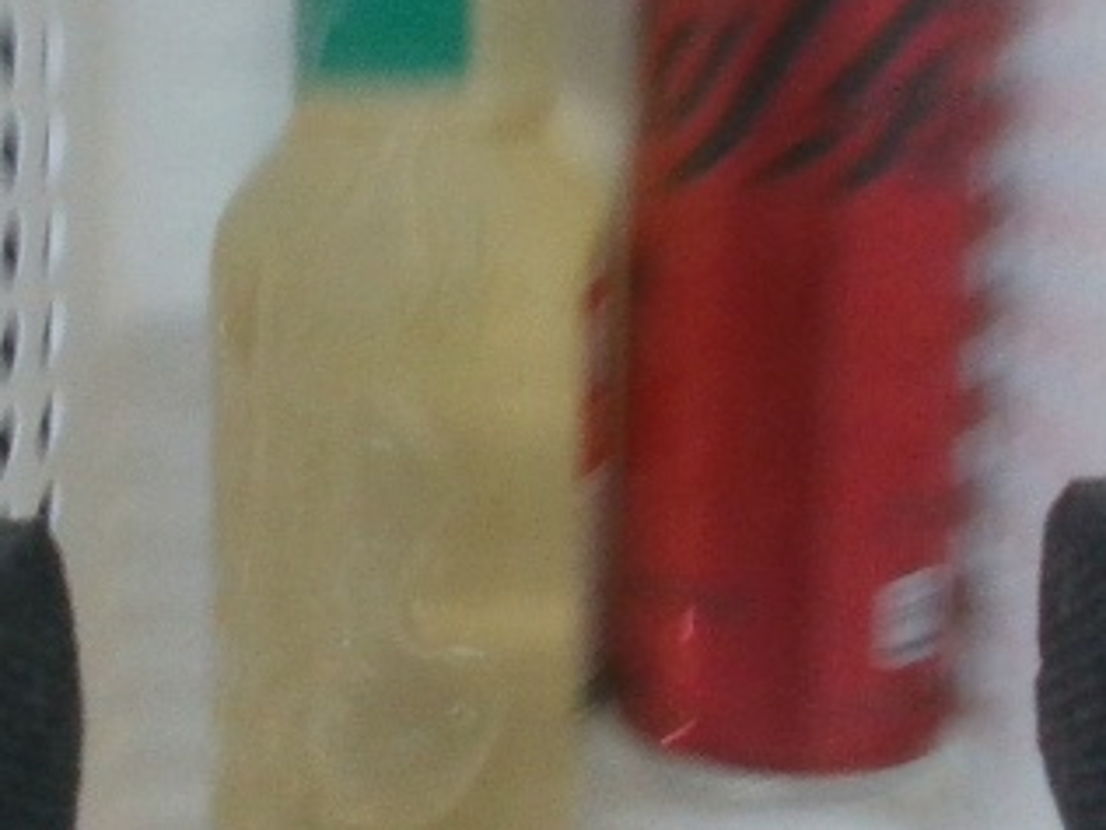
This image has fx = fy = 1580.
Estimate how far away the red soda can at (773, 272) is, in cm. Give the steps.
Actual size ≈ 5.0 cm
Endpoints: (632, 262), (981, 287)
Apparent size = sqrt((981 - 632)^2 + (287 - 262)^2) = 350 px
Distance = focal length * actual size / apparent size = 1580 * 5.0 / 350 = 22.6 cm
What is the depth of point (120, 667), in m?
0.290
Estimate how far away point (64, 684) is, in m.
0.118
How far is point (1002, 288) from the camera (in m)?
0.281
